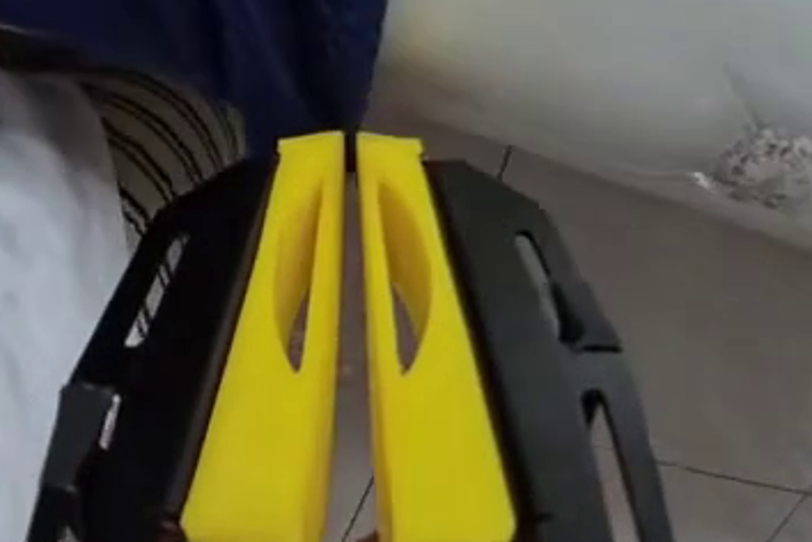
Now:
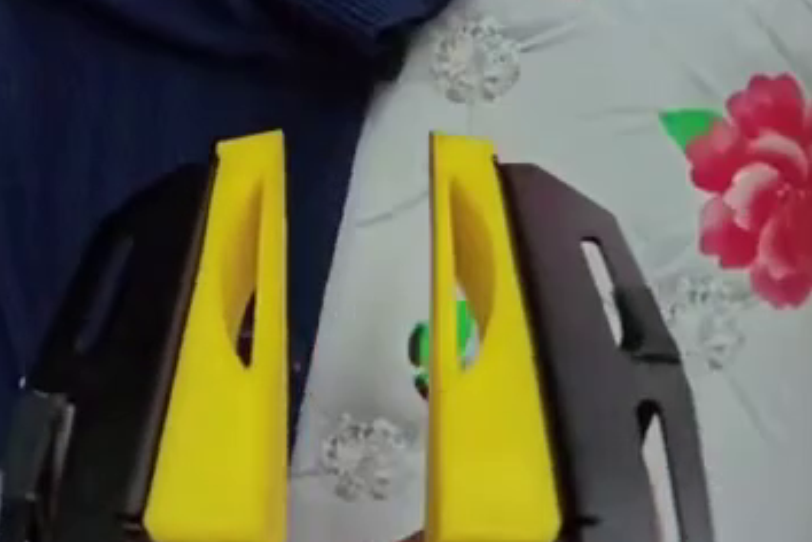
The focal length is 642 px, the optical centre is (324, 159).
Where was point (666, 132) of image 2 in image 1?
out of view
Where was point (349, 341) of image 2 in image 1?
out of view
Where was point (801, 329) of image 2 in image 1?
out of view
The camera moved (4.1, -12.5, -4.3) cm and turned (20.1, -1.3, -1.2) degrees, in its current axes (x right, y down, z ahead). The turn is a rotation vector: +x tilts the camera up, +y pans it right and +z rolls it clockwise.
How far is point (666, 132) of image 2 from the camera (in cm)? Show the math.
Match in image 1: out of view, so can't triangulate
Depth by eye ≈ 19.3 cm
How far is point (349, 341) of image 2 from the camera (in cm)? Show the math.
Match in image 1: out of view, so can't triangulate
Depth by eye ≈ 20.5 cm
